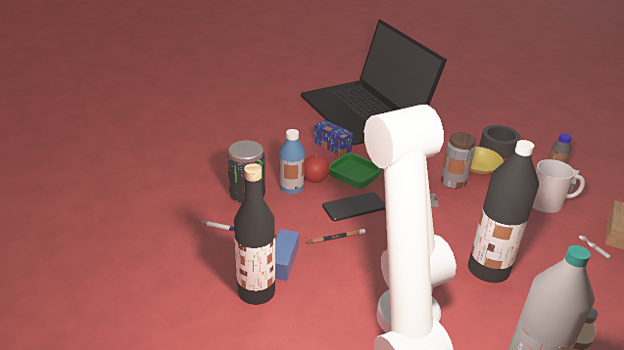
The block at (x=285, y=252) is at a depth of one hundred twenty-three centimetres.
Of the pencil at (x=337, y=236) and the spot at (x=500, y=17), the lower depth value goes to the pencil at (x=337, y=236).
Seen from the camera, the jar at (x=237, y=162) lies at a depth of one hundred thirty-seven centimetres.
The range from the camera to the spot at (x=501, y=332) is one hundred thirteen centimetres.
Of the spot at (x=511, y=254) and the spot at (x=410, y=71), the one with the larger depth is the spot at (x=410, y=71).
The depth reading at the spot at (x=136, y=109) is one hundred eighty centimetres.
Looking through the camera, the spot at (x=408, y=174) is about ninety-eight centimetres away.
